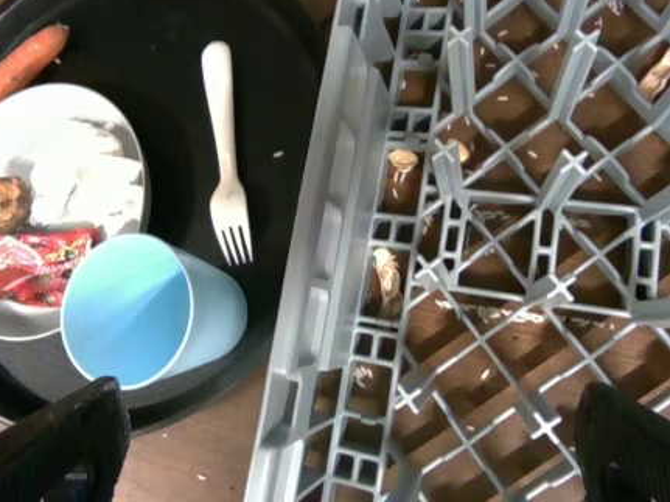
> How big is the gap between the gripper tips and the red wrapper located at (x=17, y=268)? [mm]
roughly 358 mm
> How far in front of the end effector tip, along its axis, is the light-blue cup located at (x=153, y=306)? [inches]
7.5 in along the approach axis.
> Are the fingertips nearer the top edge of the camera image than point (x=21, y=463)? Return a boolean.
True.
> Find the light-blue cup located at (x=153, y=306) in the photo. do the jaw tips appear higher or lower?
The jaw tips are lower in the photo.
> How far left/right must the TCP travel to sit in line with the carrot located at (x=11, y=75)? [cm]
Best guess: 26.0 cm to the left.
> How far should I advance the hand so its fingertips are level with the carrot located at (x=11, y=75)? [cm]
Roughly 32.7 cm.
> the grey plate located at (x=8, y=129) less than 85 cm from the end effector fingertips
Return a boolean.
true
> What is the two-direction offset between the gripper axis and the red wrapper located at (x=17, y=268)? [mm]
The in-plane displacement from the gripper axis to the red wrapper located at (x=17, y=268) amounts to 238 mm to the left and 110 mm down.
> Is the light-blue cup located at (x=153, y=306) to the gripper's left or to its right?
Left, I think.
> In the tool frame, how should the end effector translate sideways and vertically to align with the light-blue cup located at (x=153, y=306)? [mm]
Go 120 mm to the left and 107 mm down.
